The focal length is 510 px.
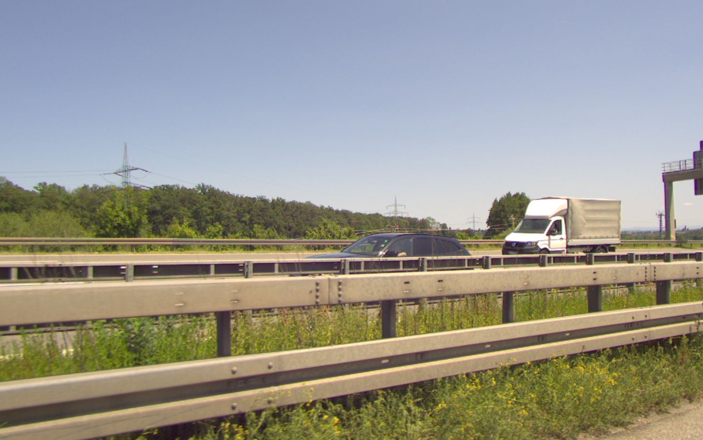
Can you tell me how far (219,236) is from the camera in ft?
89.1

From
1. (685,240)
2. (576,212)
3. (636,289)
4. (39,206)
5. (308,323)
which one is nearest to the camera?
(308,323)

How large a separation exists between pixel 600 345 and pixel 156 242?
93.1 ft

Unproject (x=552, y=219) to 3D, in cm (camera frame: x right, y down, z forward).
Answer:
(1047, -1, 2704)

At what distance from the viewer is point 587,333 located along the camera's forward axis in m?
4.74

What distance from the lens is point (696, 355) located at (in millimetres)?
5228

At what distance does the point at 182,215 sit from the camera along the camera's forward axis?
29599 millimetres

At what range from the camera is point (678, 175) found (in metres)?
53.1

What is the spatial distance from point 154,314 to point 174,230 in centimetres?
2855

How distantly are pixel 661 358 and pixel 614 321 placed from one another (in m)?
0.82

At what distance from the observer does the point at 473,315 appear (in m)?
6.44

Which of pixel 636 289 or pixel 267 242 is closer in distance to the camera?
pixel 636 289

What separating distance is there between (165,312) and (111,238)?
2390cm

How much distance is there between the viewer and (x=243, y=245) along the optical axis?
1116 inches

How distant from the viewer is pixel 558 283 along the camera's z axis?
4750mm

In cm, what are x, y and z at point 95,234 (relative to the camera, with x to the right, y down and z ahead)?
(-1231, 67, 2383)

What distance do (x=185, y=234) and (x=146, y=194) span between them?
330 cm

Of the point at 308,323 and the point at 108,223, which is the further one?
the point at 108,223

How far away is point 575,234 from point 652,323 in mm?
21868

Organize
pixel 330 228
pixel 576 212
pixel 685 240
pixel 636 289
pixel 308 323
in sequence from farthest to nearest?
pixel 685 240, pixel 330 228, pixel 576 212, pixel 636 289, pixel 308 323

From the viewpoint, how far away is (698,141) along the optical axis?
52.5 metres

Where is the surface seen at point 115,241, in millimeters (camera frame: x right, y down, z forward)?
(-13234, 1127, 27789)

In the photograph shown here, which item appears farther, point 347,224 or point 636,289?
point 347,224
